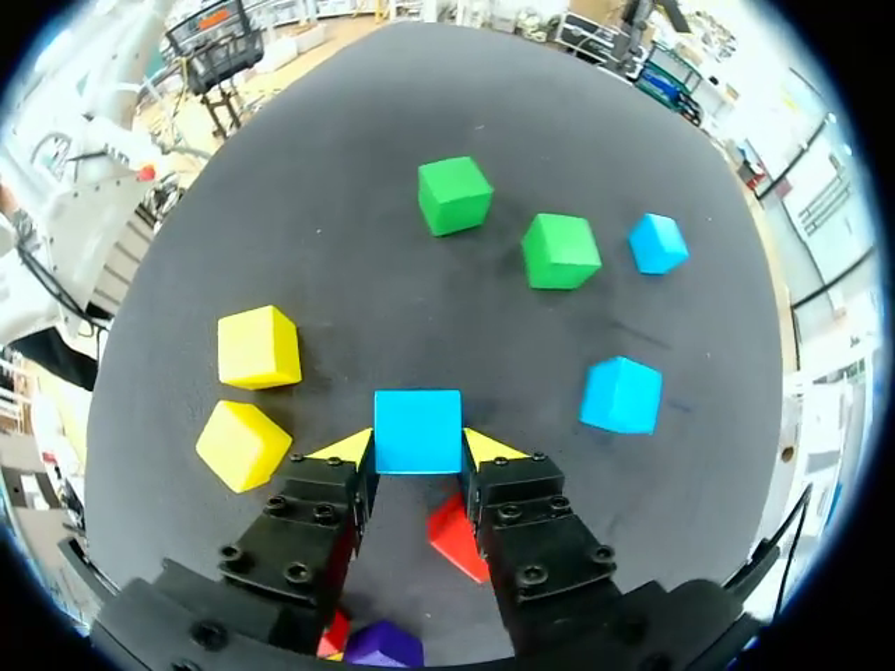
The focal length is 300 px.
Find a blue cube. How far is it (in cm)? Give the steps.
Pixel: (417, 429)
Opposite edges: (374, 432), (462, 432)
Size in the image = 462 - 374 = 88 px
Real size ≈ 3.1 cm
Distance from the camera = focal length · real size / size in the image = 300 · 3.1 / 88 = 10.6 cm
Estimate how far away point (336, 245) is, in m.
0.156
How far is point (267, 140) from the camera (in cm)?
18.8
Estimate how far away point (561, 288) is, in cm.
15.1
